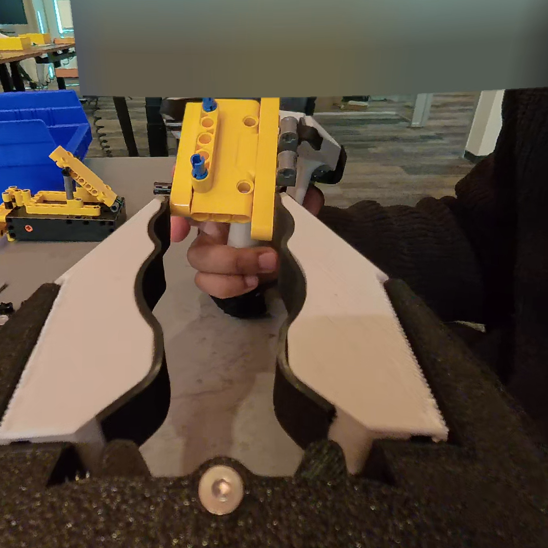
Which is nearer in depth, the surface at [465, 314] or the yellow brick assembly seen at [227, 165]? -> That's the yellow brick assembly seen at [227, 165].
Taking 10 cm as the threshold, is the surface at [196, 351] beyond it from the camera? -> Yep.
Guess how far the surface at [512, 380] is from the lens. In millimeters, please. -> Roughly 304 mm from the viewpoint.
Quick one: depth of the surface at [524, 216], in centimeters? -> It's 28.1 cm away.
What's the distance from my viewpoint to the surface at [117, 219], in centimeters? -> Looks like 37.3 cm.
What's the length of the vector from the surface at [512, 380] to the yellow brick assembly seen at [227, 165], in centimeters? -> roughly 26.1 cm
